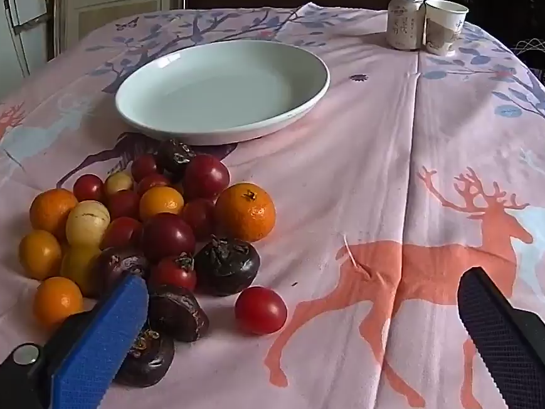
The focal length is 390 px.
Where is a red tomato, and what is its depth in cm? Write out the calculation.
Position in the image: (262, 312)
Edge pixels: (236, 299), (284, 323)
Apparent size = sqrt((284 - 236)**2 + (323 - 299)**2) = 54 px
Real size ~ 3.2 cm
Depth = focal length * real size / apparent size = 390 * 3.2 / 54 = 23.1 cm
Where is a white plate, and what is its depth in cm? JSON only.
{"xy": [231, 91], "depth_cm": 48.2}
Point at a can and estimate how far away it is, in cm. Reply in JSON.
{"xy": [404, 24], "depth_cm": 59.9}
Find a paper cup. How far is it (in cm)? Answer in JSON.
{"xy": [443, 18], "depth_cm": 56.7}
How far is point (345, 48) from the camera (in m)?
0.622
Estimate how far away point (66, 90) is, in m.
0.506
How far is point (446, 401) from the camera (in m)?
0.173
